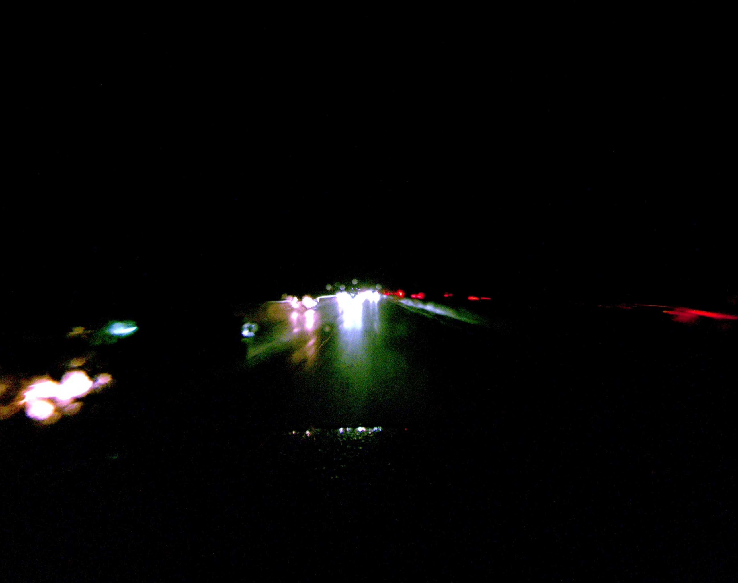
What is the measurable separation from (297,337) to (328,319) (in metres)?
6.55

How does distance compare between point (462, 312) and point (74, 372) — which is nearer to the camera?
point (74, 372)

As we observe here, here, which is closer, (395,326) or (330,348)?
(330,348)

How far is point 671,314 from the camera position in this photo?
46.0ft

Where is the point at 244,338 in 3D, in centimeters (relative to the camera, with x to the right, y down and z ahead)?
(-290, 100, 596)

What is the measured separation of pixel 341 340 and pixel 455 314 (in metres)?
5.02

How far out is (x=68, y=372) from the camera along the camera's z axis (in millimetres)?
3112

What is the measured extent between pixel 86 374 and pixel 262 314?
19.8m

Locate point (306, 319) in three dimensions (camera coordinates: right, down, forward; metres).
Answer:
(-4.10, 1.62, 16.65)

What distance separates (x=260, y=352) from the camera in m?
7.30

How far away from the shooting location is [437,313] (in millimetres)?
13838

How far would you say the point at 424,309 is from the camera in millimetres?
17195

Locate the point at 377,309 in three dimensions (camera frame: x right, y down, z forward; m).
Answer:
(0.64, 1.30, 22.95)

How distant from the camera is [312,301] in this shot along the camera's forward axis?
28.0 metres

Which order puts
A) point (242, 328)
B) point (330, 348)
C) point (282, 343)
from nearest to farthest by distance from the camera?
1. point (242, 328)
2. point (330, 348)
3. point (282, 343)

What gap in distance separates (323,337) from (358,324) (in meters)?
3.63

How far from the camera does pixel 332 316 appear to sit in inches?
725

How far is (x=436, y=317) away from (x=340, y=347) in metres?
7.27

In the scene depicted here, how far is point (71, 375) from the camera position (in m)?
3.09

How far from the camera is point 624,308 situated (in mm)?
16467

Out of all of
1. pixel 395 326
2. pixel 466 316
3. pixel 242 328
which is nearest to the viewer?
pixel 242 328

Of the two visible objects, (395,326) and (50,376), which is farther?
(395,326)

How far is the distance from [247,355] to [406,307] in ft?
66.4
